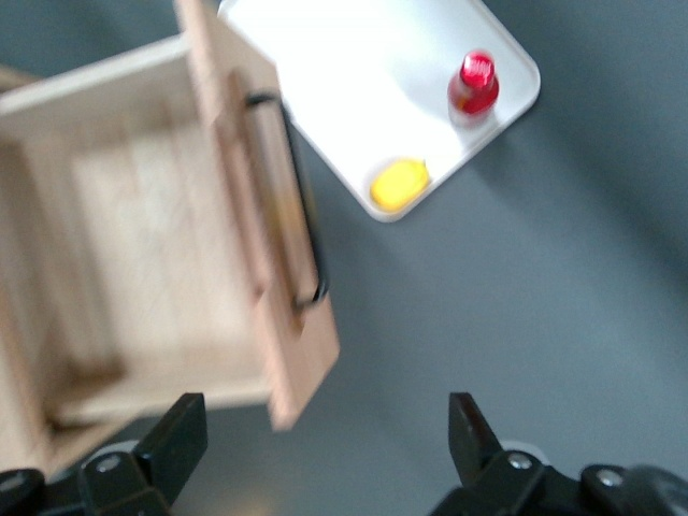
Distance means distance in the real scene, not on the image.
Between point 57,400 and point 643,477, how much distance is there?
461 millimetres

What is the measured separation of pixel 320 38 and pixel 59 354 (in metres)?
0.493

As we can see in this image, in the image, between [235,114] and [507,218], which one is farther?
[507,218]

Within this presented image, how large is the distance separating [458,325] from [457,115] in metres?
0.281

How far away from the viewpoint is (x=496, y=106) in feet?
1.737

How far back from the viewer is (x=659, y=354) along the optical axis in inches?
21.08

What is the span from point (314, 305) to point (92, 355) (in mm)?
267

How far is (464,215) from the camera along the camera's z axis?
0.558 meters

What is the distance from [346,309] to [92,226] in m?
0.340

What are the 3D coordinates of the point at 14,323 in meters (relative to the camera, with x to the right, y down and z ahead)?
(-0.300, 0.058, 0.368)

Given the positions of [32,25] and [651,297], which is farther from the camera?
[32,25]

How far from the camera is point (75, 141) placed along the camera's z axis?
400mm

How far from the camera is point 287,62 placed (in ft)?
1.882

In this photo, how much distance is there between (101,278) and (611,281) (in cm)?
60.3

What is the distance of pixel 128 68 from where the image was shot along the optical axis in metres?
0.312

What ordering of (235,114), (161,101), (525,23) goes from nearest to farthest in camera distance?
(235,114) → (161,101) → (525,23)

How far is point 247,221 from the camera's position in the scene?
0.265 meters

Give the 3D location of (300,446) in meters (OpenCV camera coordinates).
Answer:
(-0.078, 0.302, 0.663)

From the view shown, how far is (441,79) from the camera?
538mm

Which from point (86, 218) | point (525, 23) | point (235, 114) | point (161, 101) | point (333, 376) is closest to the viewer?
point (235, 114)

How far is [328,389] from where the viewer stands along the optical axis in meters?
0.637

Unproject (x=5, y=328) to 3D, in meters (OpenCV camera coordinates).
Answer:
(-0.287, 0.058, 0.343)

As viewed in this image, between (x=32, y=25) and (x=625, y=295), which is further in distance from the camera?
(x=32, y=25)
